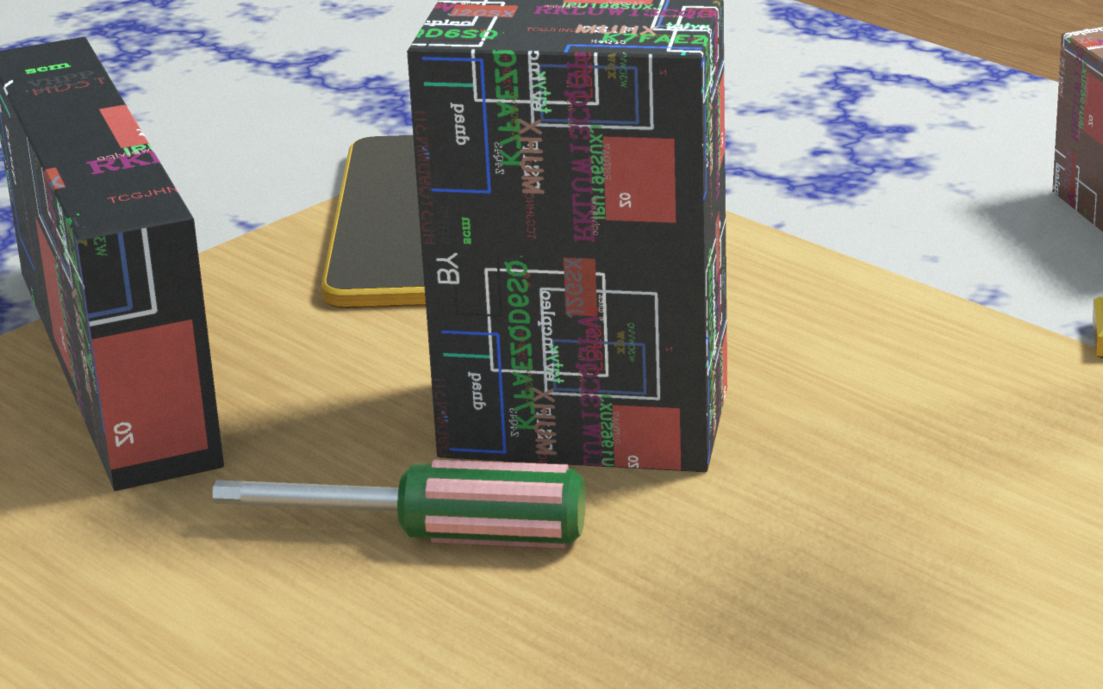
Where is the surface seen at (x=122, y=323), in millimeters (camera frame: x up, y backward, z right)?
(7, -825, -143)

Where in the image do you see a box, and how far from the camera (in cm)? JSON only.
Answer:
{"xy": [109, 264], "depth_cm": 81.4}

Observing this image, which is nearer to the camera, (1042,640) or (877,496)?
(1042,640)

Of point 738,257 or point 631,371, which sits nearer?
point 631,371

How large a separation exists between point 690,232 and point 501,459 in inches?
4.42

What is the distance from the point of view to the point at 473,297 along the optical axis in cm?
82.9

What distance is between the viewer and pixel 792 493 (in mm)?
832

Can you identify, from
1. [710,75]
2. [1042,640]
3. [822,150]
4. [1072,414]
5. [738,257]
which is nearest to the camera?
[1042,640]

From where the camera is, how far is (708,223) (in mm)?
815

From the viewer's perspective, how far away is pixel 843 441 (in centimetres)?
86.1

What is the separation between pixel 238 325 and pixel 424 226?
163 mm

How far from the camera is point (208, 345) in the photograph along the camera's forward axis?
0.840 metres

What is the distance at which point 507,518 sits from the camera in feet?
2.615

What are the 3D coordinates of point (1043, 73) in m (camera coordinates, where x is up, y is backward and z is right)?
(0.308, -2.816, 0.559)

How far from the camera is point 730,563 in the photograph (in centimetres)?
79.6

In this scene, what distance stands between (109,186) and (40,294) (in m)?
0.123

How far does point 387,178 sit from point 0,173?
18.0 cm

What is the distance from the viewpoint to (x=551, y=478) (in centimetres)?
79.9
